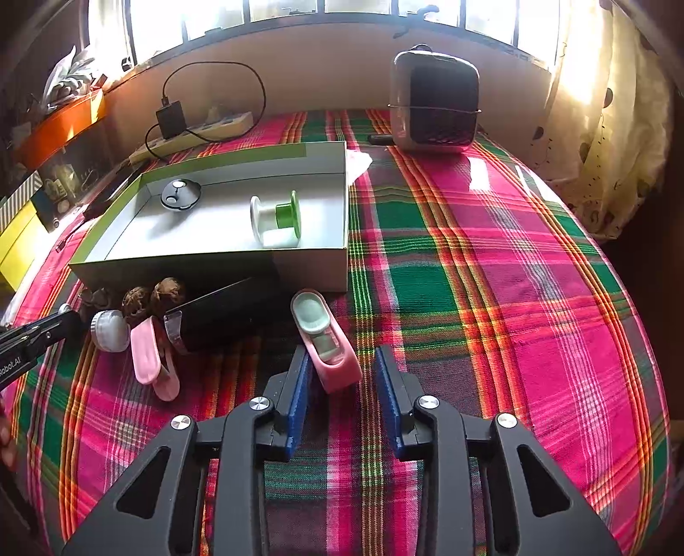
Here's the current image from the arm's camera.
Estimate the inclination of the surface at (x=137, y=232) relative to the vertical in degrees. 89 degrees
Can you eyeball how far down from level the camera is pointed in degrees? 49 degrees
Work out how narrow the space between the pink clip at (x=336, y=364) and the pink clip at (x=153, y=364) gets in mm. 70 millimetres
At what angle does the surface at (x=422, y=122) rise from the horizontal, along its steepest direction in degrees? 87 degrees
